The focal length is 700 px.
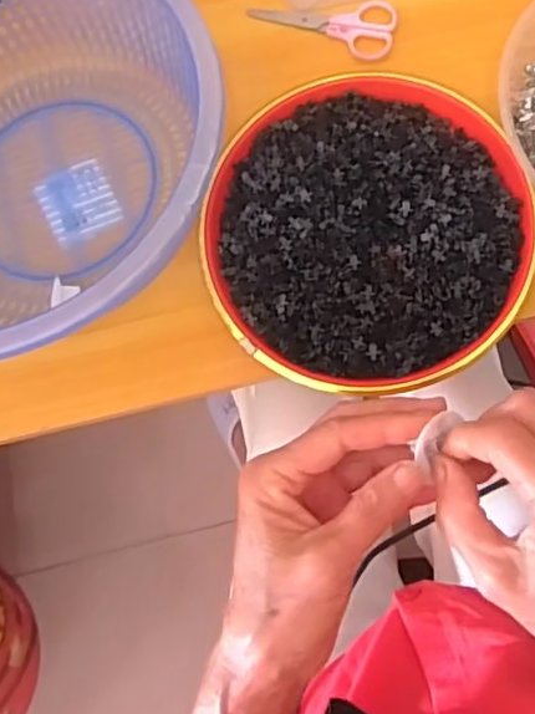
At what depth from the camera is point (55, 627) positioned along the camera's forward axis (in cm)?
97.4

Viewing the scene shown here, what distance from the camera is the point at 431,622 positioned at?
42.9 cm

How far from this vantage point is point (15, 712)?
926mm

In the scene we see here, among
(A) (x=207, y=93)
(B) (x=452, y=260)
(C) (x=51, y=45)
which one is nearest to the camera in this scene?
(A) (x=207, y=93)

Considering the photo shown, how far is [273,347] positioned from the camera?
0.446 m

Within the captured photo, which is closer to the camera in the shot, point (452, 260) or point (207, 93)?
point (207, 93)

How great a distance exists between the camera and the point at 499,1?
482 mm

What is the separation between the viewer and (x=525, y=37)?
0.442m

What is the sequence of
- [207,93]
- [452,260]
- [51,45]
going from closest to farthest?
[207,93]
[452,260]
[51,45]

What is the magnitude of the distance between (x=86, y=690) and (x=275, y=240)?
72.7cm

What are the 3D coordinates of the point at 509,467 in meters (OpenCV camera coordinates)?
(0.096, 0.042, 0.276)

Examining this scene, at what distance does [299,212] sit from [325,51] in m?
0.140

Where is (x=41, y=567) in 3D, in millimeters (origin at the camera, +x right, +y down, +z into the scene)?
(-265, 244, 970)

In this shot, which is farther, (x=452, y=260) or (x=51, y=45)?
(x=51, y=45)

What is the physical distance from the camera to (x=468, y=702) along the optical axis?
38.6 cm

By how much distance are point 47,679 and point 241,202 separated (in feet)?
2.387

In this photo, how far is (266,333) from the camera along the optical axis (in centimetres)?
44.8

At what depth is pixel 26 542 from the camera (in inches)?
37.99

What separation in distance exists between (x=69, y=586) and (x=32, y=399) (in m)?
0.525

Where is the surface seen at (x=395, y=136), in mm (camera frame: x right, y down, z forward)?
(88, -153, 456)

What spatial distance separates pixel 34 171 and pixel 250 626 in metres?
0.367

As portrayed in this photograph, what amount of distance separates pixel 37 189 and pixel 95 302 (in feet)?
0.575
